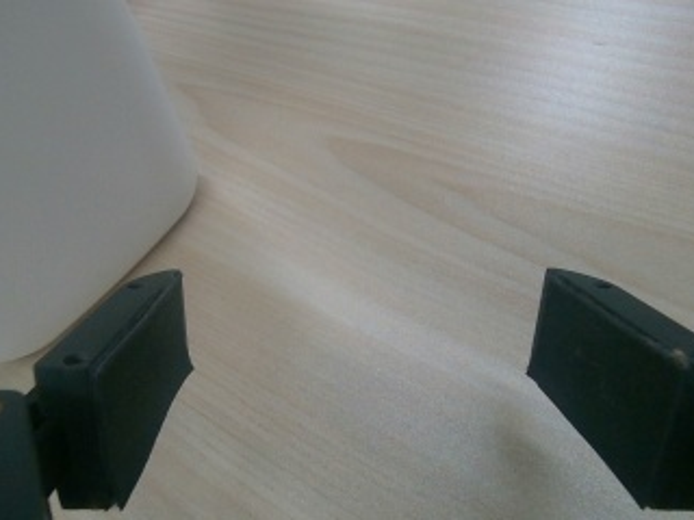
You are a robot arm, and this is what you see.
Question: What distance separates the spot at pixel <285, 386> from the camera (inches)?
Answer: 5.2in

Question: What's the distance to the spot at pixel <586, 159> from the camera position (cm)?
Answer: 16.6cm

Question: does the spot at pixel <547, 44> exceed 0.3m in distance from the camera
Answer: no

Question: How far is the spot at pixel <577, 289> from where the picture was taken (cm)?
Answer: 8.7cm

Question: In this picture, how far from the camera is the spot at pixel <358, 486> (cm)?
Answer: 11.8cm

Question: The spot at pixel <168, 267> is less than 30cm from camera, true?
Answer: yes

